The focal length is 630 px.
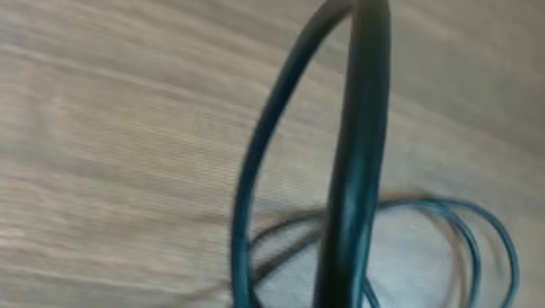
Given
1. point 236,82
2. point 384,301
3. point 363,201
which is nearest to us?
point 363,201

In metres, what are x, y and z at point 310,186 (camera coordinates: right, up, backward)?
(0.024, -0.020, -0.394)

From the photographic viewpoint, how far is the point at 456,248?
44.9 centimetres

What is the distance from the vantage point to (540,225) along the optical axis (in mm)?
495

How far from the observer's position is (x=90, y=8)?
33.9cm

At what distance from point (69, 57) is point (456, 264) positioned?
0.29m

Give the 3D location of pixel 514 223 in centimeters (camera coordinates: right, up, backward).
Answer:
(19.0, -5.4, -48.1)

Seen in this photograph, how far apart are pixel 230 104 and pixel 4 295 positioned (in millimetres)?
156

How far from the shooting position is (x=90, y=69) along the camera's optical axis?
1.103 ft

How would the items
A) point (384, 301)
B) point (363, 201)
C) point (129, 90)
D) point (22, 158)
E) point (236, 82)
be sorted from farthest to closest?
point (384, 301), point (236, 82), point (129, 90), point (22, 158), point (363, 201)

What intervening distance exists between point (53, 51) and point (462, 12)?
29.0 cm

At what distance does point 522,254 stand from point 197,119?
0.28 m

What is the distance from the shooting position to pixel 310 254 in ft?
1.28

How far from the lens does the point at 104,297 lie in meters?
0.33

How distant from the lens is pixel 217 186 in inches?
14.34

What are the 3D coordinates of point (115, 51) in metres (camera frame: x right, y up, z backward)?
(-0.081, 0.053, -0.343)

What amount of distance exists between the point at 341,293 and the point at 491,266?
16.79 inches

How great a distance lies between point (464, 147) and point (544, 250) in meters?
0.12

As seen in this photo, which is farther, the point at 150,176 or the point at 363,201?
the point at 150,176

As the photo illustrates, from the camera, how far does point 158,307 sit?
1.122 feet

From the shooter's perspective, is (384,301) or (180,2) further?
(384,301)

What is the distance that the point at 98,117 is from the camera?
336 mm

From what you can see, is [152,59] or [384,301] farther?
[384,301]
